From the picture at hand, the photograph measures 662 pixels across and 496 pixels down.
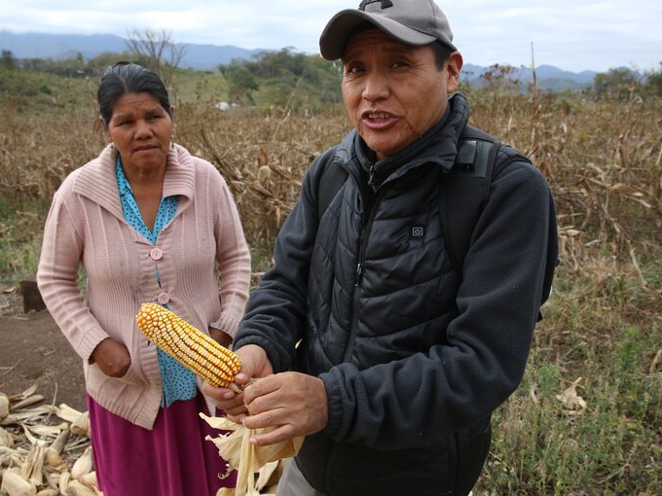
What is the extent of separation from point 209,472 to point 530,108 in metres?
5.31

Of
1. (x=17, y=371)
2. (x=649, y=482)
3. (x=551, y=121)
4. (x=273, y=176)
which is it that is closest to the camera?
(x=649, y=482)

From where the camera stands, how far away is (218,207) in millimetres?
2284

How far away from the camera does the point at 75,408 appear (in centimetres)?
348

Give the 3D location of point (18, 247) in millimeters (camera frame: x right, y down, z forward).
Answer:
(-3739, -6, 6359)

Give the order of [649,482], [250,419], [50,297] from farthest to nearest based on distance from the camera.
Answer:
[649,482] > [50,297] > [250,419]

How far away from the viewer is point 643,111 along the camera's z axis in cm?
746

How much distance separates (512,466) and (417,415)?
1.80 metres

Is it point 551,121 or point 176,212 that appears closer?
point 176,212

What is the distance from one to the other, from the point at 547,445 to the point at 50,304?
2275 millimetres

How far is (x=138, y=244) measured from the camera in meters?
2.04

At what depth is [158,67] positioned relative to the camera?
6.68m

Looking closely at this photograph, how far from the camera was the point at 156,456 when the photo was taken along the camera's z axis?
2.18m

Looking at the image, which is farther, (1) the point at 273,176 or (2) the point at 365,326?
(1) the point at 273,176

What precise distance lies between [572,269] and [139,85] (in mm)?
3806

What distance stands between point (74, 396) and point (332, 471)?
283cm

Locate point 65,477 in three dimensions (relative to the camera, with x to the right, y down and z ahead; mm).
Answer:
(-1398, 1208, 2807)

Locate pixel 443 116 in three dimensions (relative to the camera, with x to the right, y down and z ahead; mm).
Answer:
(266, -312, 1266)

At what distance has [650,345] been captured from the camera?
3.51m

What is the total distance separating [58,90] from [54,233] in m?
27.6

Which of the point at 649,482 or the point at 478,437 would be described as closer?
the point at 478,437

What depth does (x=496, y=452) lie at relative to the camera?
2.70 metres

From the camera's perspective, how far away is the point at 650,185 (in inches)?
230
